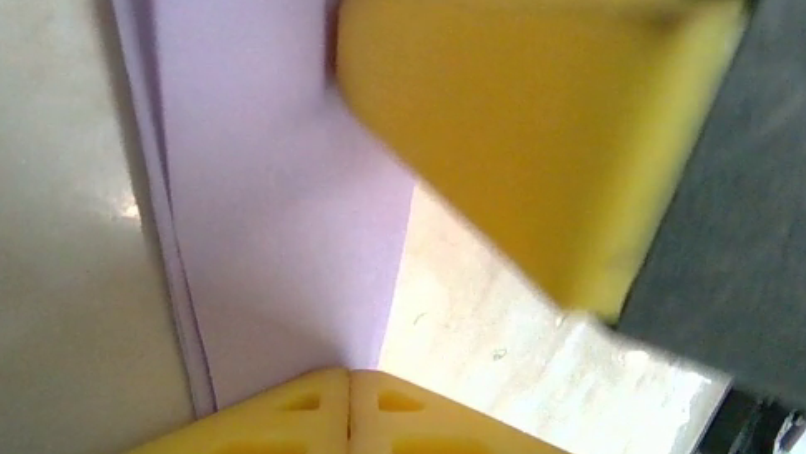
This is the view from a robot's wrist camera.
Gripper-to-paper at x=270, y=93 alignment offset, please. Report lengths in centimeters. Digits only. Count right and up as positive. (-0.9, +4.7)
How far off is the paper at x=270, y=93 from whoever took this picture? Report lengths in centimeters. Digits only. 7.4
